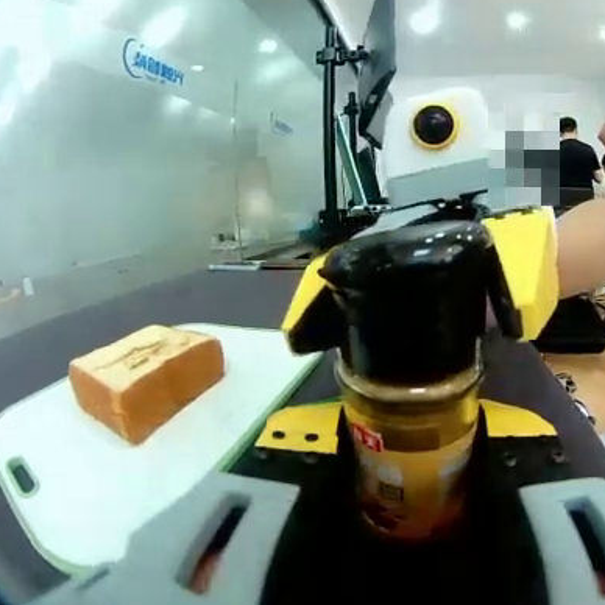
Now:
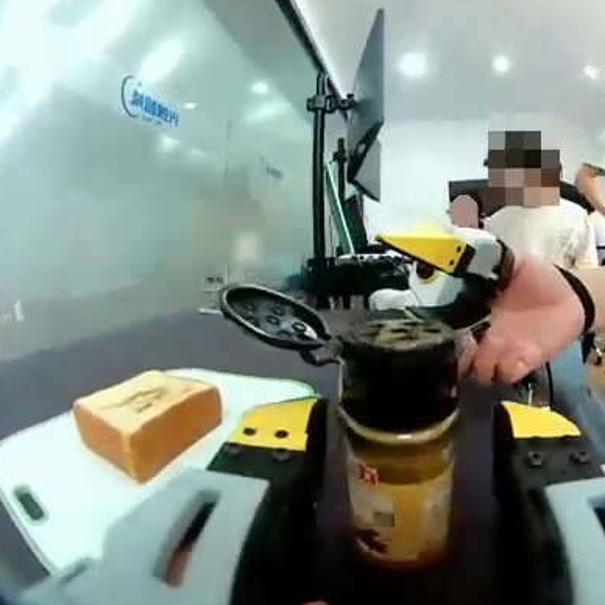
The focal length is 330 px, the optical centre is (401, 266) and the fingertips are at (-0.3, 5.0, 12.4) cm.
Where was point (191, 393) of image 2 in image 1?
[189, 346]
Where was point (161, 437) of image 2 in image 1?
[155, 394]
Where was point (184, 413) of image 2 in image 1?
[181, 368]
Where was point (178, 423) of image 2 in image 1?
[174, 378]
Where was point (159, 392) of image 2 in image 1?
[157, 346]
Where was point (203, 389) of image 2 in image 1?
[203, 340]
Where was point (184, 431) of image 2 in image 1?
[181, 387]
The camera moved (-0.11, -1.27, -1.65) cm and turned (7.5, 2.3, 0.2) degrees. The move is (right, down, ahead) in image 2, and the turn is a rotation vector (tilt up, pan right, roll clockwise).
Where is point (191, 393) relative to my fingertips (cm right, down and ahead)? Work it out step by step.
Match in image 1: (189, 346)
Lens distortion: too large to triangulate
Depth by eye ~ 19.3 cm
Right of the camera ~ -15.4 cm
Down from the camera ~ 9.4 cm
Offset = (right, down, depth) - fingertips = (-15.4, 9.4, 19.3) - (-0.3, 5.0, 12.4) = (-15.1, 4.4, 6.9) cm
Is that point where the fingertips would close? no
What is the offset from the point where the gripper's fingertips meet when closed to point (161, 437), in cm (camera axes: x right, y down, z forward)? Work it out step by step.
Match in image 1: (155, 394)
Lens distortion: too large to triangulate
Depth by eye ~ 14.8 cm
Right of the camera ~ -15.4 cm
Down from the camera ~ 11.0 cm
Offset = (right, down, depth) - fingertips = (-15.4, 11.0, 14.8) - (-0.3, 5.0, 12.4) = (-15.1, 6.0, 2.4) cm
Is that point where the fingertips would close? no
